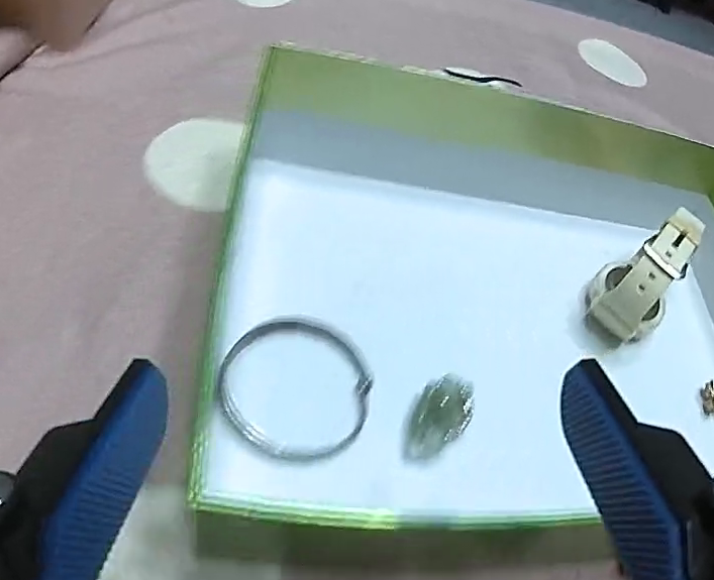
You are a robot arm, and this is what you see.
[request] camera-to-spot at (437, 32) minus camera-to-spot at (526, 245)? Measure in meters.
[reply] With the spot at (526, 245) set to zero depth, the spot at (437, 32) sits at 0.127 metres.
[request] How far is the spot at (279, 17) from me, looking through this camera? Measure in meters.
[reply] By my estimate, the spot at (279, 17) is 0.410 metres from the camera.
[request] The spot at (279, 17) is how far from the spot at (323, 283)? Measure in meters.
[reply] The Euclidean distance from the spot at (323, 283) to the spot at (279, 17) measures 0.234 metres.
